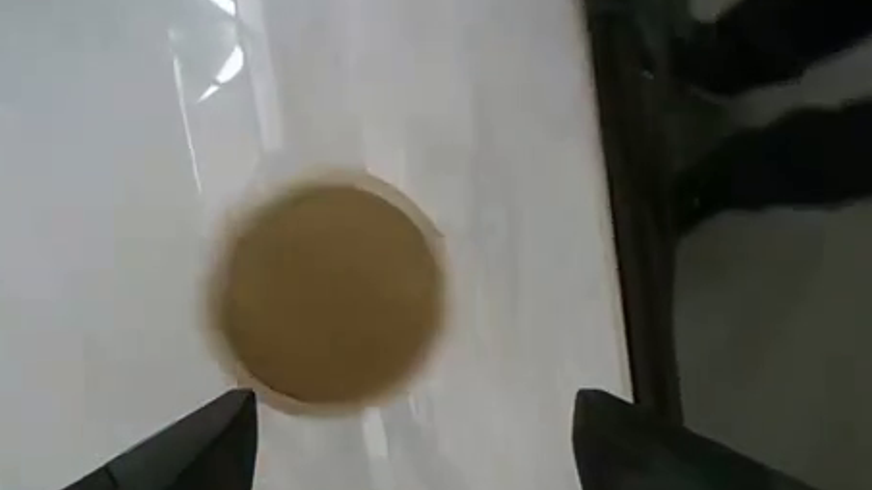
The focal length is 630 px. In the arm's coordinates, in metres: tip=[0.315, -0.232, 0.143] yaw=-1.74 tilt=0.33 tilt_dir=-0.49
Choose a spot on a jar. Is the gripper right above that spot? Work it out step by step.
Jar: at (330, 296)
Where the gripper would land: (390, 386)
Error right in the picture ≈ -0.014 m
Error up in the picture ≈ 0.022 m
Picture right, in the arm's axes = (cos(yaw), sin(yaw)) = (cos(-1.74), sin(-1.74)) = (-0.168, -0.986)
Picture up, in the arm's axes = (-sin(yaw), cos(yaw)) = (0.986, -0.168)
Move = error right × picture right + error up × picture up = -0.014 × (-0.168, -0.986) + 0.022 × (0.986, -0.168) = (0.024, 0.010) m
Goal = tip + move = (0.315, -0.232) + (0.024, 0.010) = (0.339, -0.222) m
Length of the move = √(0.024² + 0.010²) = 0.026 m
Lined up (within 0.02 m)? 0.026 ≥ 0.02, so no
